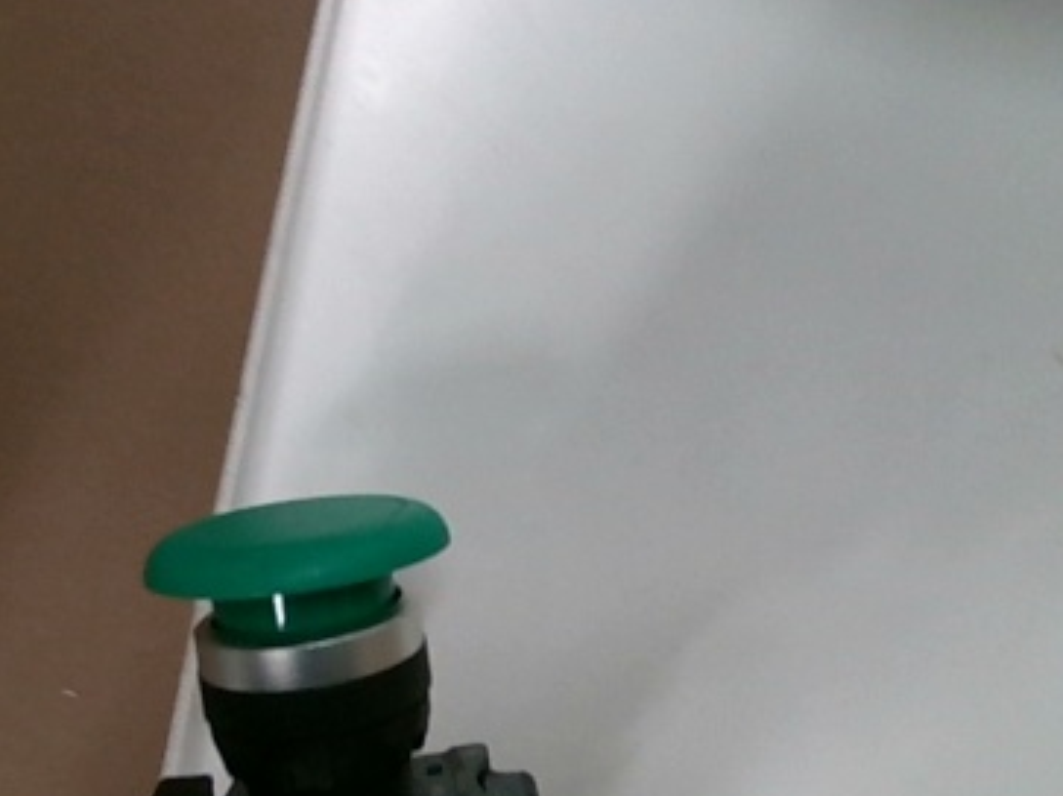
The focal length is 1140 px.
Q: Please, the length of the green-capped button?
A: 3.5 centimeters
